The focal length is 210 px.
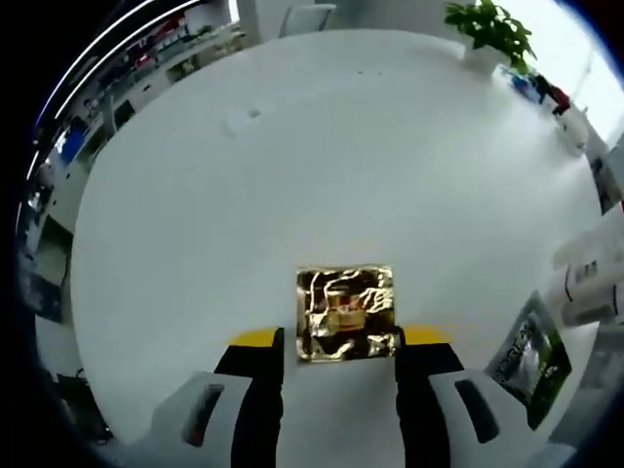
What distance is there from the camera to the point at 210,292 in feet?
0.434

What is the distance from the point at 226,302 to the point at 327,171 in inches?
5.30

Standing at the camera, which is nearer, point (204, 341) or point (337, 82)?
point (204, 341)

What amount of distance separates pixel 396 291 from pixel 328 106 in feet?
0.736

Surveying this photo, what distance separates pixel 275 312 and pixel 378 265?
3.03 inches

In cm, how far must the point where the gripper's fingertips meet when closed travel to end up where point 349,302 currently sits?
1.7

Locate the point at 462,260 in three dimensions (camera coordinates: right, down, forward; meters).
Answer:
(0.102, 0.016, 0.139)

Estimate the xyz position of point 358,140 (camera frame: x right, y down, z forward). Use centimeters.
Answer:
(2.6, -10.0, 19.0)

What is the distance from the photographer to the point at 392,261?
14.1 cm

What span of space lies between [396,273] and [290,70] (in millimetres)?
395

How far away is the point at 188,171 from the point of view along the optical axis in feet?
0.603

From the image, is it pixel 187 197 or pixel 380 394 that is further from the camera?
pixel 187 197

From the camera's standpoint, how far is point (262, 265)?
14.1cm

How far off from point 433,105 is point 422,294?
0.271 m

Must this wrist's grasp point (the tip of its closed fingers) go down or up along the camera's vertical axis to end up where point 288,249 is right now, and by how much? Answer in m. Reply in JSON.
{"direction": "up", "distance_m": 0.044}

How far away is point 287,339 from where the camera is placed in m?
0.120

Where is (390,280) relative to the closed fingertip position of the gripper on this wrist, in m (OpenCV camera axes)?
(0.042, -0.023, 0.011)

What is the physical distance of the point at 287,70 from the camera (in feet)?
0.945

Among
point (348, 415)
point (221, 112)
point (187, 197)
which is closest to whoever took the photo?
point (348, 415)

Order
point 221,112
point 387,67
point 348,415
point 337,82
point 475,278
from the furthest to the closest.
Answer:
point 387,67, point 337,82, point 221,112, point 475,278, point 348,415

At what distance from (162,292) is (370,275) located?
0.576 ft

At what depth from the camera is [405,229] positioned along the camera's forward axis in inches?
5.92

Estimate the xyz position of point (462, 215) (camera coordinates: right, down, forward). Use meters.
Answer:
(0.114, -0.021, 0.155)

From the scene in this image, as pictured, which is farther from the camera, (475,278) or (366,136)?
(366,136)

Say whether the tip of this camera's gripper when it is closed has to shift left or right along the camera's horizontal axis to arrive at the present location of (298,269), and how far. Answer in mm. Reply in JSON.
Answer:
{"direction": "left", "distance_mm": 21}

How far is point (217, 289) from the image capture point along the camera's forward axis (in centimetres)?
13.3

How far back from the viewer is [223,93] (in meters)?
0.266
